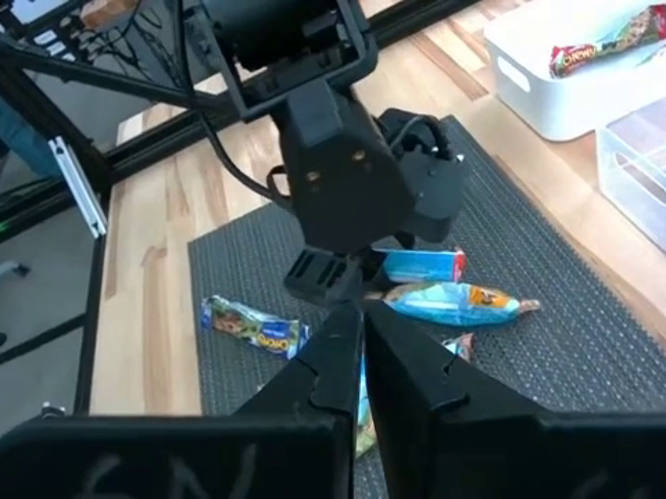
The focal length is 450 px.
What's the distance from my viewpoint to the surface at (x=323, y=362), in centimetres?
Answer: Roughly 7.2 centimetres
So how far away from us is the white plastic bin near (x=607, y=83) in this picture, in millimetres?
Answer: Roughly 404 millimetres
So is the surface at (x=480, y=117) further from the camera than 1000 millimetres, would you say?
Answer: No
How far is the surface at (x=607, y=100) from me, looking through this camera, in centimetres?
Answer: Roughly 42.1 centimetres
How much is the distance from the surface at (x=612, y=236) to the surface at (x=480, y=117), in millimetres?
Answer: Roughly 208 millimetres
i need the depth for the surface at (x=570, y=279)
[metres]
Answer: Roughly 0.368 metres
